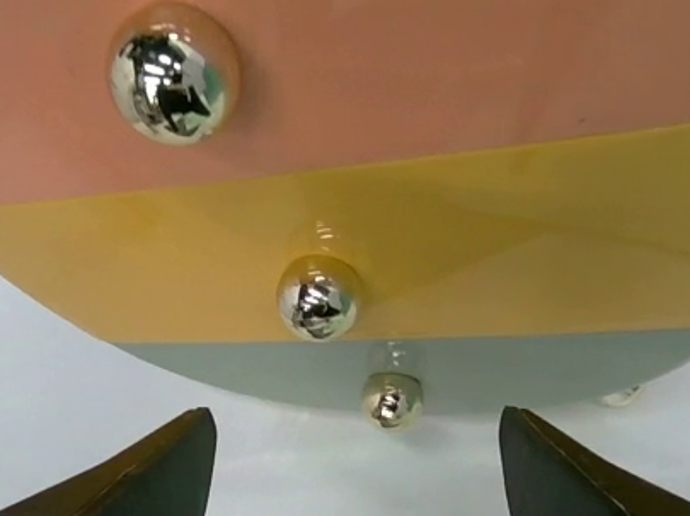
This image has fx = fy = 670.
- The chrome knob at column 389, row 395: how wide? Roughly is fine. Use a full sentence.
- The estimated width of the chrome knob at column 389, row 395 is 2cm.
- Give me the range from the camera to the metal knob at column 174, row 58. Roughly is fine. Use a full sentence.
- In this image, the depth of the metal knob at column 174, row 58 is roughly 11cm.
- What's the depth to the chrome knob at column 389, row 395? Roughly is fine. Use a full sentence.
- The distance between the lens and the chrome knob at column 389, row 395 is 24cm.
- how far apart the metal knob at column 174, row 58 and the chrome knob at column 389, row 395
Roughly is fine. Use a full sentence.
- The vector from the metal knob at column 174, row 58 to the chrome knob at column 389, row 395 has a length of 15cm.
